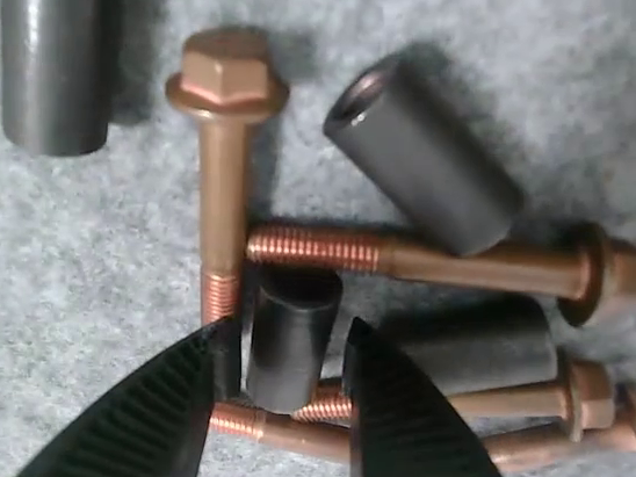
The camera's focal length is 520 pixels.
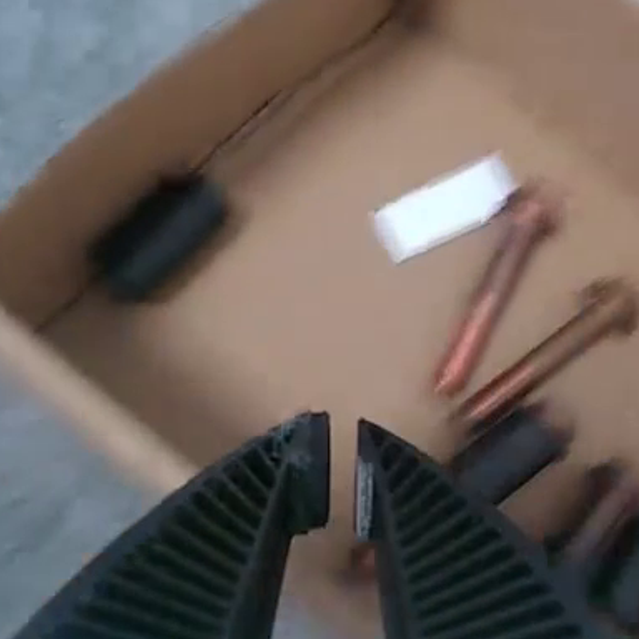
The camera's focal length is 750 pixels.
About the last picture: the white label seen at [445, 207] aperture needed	2.0 centimetres
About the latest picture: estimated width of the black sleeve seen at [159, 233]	2.0 centimetres
